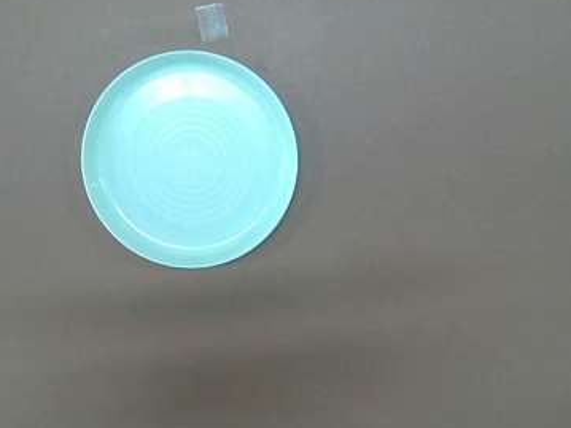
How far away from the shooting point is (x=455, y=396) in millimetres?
578

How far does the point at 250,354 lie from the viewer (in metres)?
0.562

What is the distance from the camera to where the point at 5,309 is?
545 millimetres

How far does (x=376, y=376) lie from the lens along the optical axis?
57.1 centimetres

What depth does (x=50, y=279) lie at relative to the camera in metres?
0.544

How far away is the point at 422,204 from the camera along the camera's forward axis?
557 millimetres

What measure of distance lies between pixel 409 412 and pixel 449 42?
337 mm

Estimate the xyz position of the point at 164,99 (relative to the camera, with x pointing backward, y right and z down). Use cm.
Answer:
(-52.9, -10.4, -9.8)

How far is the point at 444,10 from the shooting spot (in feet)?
1.769

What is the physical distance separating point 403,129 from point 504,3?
136 millimetres

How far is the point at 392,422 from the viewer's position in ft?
1.893

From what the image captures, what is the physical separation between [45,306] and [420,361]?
1.143ft

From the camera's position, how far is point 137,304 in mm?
552

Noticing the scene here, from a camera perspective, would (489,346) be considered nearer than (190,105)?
No

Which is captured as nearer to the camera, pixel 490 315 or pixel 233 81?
pixel 233 81

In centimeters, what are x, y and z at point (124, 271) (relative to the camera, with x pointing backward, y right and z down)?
(-54.8, -14.5, 5.2)

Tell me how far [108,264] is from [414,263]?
0.903 ft

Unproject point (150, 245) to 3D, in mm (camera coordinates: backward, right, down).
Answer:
(-539, -120, 28)

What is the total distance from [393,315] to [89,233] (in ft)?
0.934

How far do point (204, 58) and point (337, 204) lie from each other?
171mm

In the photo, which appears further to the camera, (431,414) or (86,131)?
(431,414)
